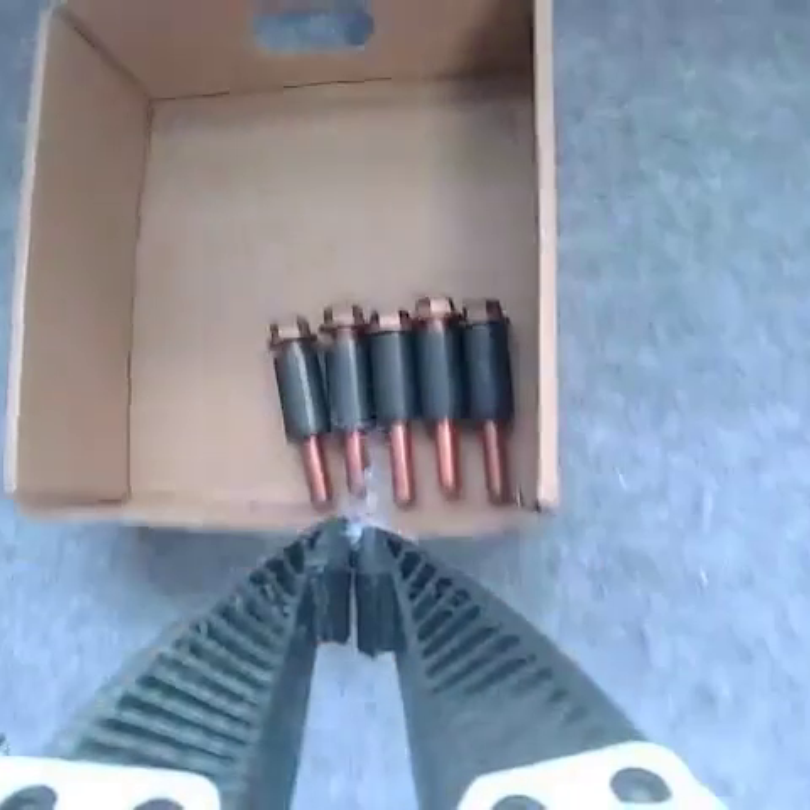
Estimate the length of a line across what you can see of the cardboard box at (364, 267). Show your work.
Physical size ~ 18.3 cm
Endpoints: (19, 267), (554, 267)
Size in pixels = 554 - 19 = 535 px
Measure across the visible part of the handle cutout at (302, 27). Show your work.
Physical size ~ 4.7 cm
Endpoints: (252, 27), (372, 27)
Size in pixels = 372 - 252 = 120 px
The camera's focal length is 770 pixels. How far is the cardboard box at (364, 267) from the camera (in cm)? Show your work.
Distance from the camera = focal length * physical size / size in pixels = 770 * 18.3 / 535 = 26.3 cm
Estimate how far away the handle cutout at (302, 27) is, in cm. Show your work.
Distance from the camera = focal length * physical size / size in pixels = 770 * 4.7 / 120 = 30.2 cm
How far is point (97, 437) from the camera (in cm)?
30.0
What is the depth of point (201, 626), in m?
0.099
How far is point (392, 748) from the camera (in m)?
0.294
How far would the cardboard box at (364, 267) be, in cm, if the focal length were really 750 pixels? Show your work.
Distance from the camera = focal length * physical size / size in pixels = 750 * 18.3 / 535 = 25.7 cm
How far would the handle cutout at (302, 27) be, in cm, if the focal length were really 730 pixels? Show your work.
Distance from the camera = focal length * physical size / size in pixels = 730 * 4.7 / 120 = 28.6 cm
